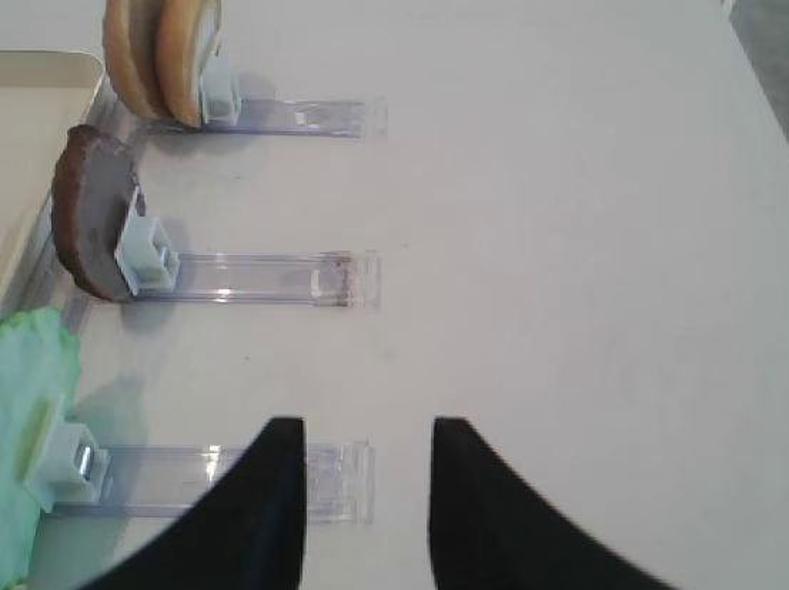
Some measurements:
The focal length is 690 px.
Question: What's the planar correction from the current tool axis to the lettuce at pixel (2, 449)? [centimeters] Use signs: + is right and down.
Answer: (-14.0, 7.7)

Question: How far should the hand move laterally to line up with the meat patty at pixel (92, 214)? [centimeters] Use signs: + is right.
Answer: -13.3

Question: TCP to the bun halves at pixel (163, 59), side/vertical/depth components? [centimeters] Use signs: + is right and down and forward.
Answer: (-12.1, -5.9, 34.6)

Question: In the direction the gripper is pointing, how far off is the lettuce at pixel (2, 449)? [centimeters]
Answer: 12.8

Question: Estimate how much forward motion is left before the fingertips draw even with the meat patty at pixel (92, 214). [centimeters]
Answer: 23.1

